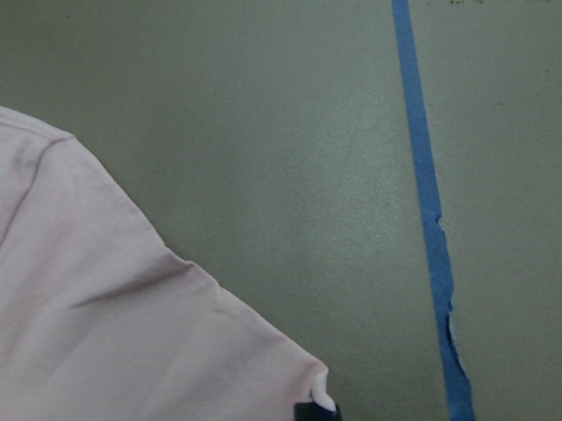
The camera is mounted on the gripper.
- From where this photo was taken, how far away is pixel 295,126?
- Roughly 228 mm from the viewpoint.
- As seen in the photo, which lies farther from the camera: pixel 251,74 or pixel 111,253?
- It would be pixel 251,74.
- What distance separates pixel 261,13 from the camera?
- Somewhere near 269 mm.
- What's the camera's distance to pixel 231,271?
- I'd estimate 194 mm.
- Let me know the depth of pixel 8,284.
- 197 mm.
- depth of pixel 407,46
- It's about 249 mm away.
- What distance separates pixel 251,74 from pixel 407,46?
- About 97 mm.
